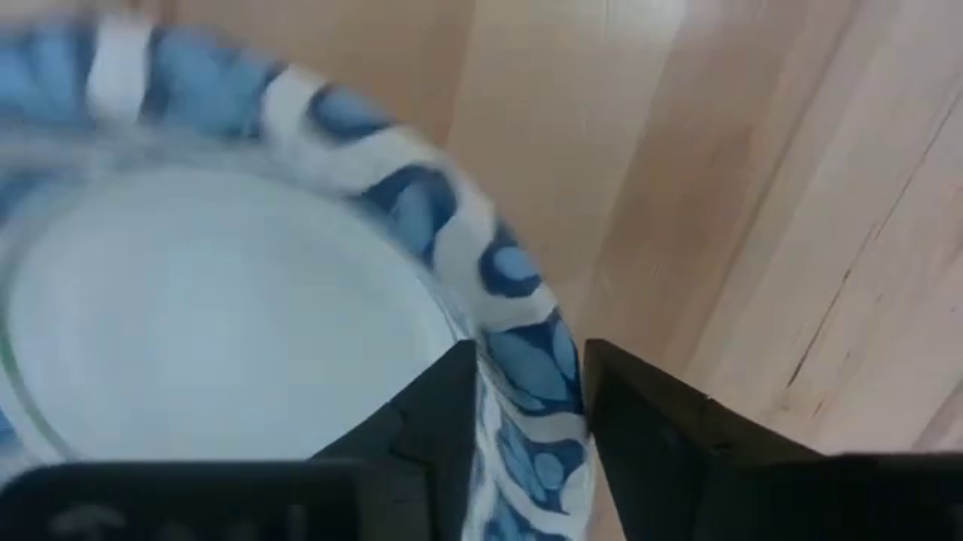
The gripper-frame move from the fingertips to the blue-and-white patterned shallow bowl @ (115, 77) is 6.9 centimeters left, 5.8 centimeters up and 1.3 centimeters back.
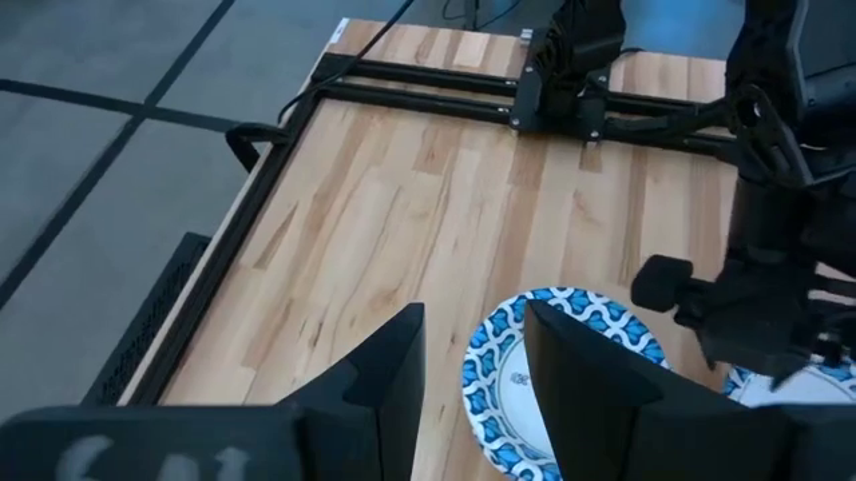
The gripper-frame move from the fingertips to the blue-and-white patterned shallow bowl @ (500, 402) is 5.5 centimeters right, 23.0 centimeters down and 24.4 centimeters forward.
